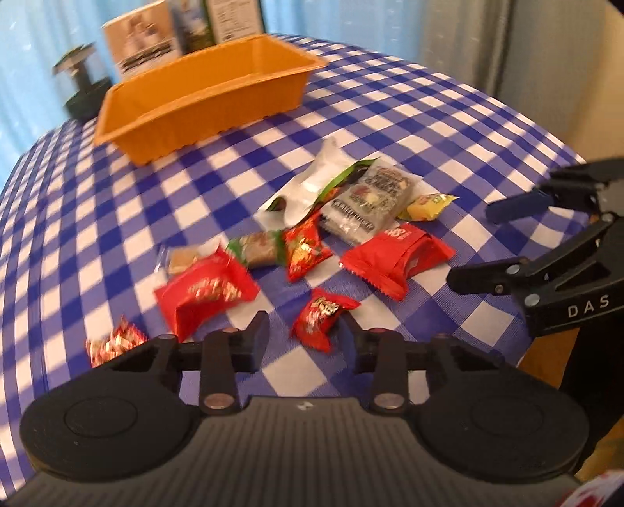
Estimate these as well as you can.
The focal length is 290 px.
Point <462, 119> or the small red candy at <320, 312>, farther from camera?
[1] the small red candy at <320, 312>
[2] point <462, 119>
2
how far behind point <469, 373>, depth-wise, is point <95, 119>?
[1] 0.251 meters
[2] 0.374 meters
2
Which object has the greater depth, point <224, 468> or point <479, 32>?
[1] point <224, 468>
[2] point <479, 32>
2
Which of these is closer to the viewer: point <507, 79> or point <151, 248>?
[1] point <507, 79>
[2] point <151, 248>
2
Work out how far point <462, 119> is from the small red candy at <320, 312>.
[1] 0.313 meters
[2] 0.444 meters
1
